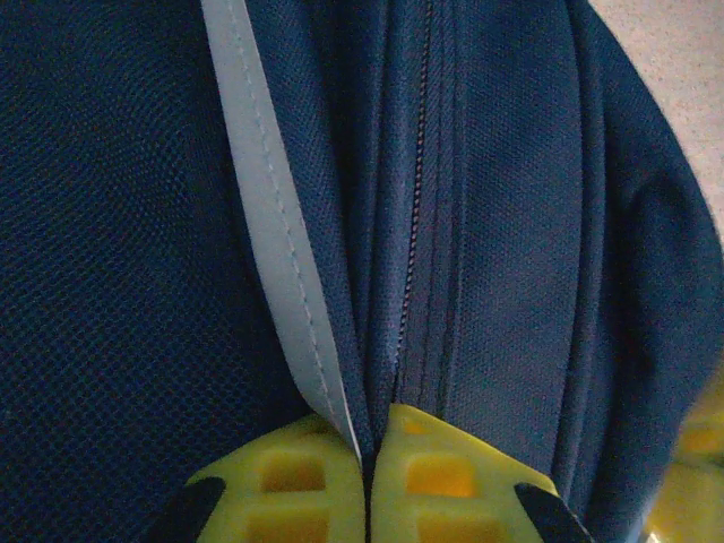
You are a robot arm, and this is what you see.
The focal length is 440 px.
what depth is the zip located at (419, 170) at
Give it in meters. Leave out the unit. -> 0.087
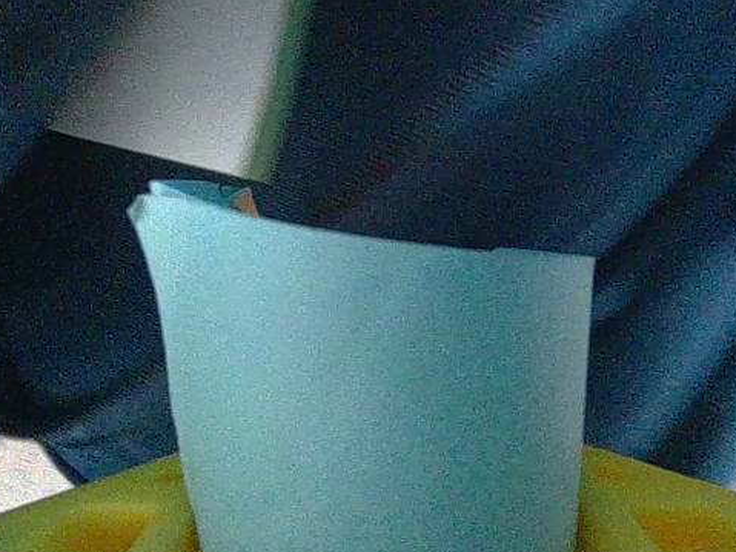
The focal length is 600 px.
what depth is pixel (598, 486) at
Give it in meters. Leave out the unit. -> 0.074
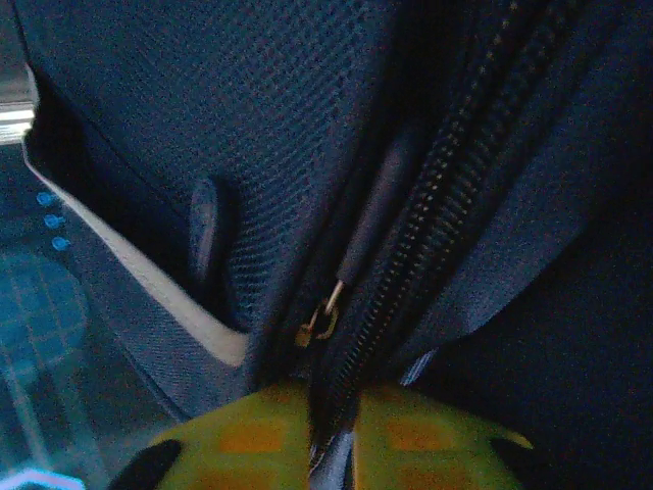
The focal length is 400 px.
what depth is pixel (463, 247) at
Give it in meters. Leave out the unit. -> 0.065
